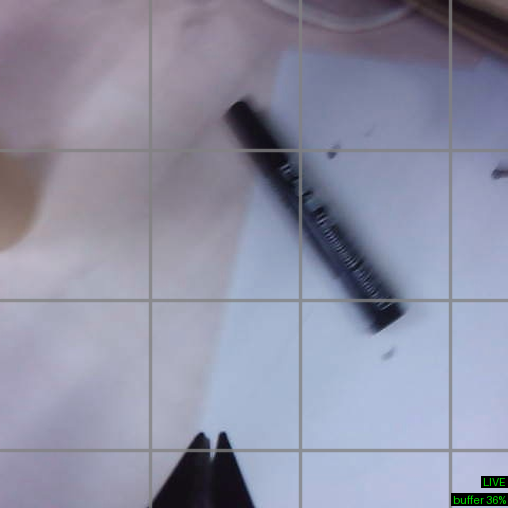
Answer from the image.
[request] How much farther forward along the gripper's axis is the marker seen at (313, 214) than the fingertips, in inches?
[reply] 5.8
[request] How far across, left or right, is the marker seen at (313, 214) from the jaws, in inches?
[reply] right: 1.3
